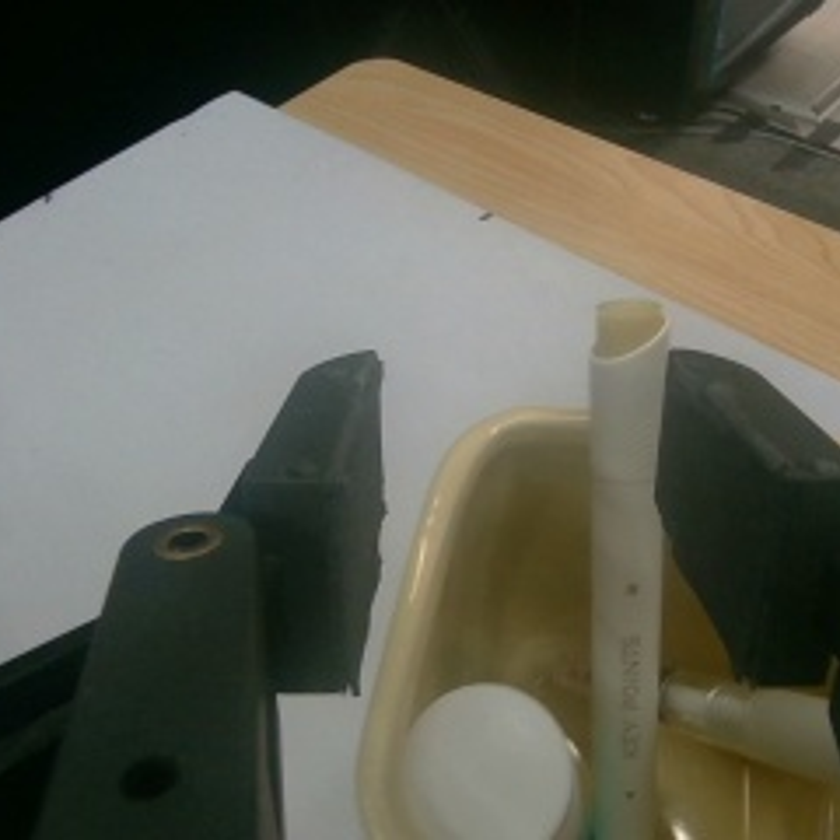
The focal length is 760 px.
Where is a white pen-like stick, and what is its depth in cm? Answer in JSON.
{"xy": [624, 393], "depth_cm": 10.3}
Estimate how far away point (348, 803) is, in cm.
20.4
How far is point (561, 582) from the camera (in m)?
0.159
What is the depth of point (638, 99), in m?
1.424
